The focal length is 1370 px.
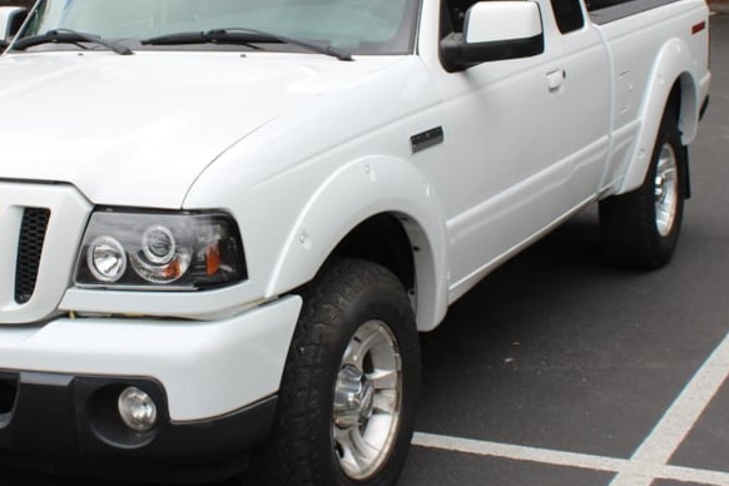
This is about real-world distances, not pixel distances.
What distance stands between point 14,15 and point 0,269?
92.7 inches

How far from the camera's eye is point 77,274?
3458 mm

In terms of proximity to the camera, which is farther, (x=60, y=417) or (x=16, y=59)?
(x=16, y=59)

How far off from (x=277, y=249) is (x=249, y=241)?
0.12m

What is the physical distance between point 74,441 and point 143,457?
18 centimetres

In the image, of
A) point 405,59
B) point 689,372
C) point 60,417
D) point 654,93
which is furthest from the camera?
point 654,93

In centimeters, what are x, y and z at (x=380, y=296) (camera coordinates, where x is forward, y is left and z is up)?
(400, -4, -15)

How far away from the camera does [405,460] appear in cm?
430

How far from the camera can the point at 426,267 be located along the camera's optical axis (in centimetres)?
447

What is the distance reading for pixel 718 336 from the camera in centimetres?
593

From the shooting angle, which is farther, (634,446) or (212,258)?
(634,446)

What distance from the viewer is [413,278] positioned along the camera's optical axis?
4503mm

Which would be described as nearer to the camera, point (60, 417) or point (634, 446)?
point (60, 417)

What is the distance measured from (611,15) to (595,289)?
1294 mm

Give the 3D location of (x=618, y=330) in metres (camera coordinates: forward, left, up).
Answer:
(6.01, -1.07, -0.36)

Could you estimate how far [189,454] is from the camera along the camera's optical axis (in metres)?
3.45

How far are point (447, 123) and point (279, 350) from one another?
1274 mm

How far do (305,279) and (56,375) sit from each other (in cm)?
71

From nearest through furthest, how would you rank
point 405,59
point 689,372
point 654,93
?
point 405,59 → point 689,372 → point 654,93

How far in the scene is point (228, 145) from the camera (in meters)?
3.60

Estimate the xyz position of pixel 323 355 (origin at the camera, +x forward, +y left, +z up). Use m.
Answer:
(3.74, 0.11, -0.30)

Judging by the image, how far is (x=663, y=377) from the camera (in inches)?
213

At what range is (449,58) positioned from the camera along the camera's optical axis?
15.2ft
